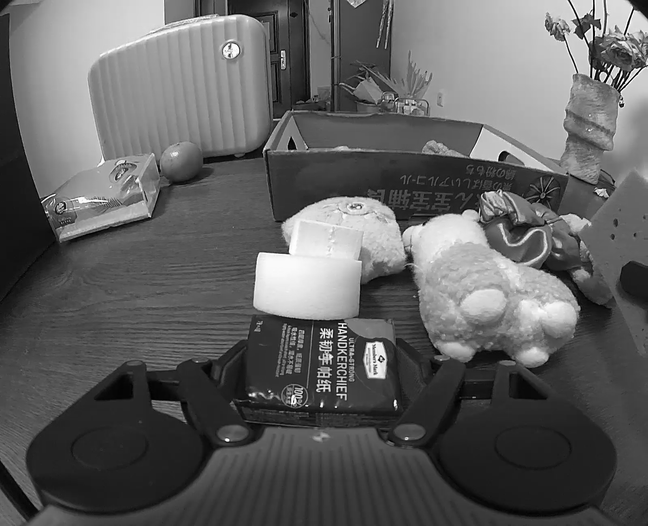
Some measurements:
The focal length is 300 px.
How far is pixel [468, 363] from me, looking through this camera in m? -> 0.159
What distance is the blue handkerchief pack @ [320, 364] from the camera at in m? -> 0.127
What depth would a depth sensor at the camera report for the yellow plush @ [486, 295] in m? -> 0.128
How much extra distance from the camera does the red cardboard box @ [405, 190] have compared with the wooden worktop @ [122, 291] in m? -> 0.052
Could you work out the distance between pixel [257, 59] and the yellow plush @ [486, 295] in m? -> 0.425
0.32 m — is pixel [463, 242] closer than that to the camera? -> Yes.
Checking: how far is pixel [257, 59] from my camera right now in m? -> 0.353
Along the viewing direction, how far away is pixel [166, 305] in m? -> 0.201
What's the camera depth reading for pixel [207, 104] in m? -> 0.380
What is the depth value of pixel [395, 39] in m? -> 2.147
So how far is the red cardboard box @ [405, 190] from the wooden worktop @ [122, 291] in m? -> 0.263
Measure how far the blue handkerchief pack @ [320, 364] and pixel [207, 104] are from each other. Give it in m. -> 0.421
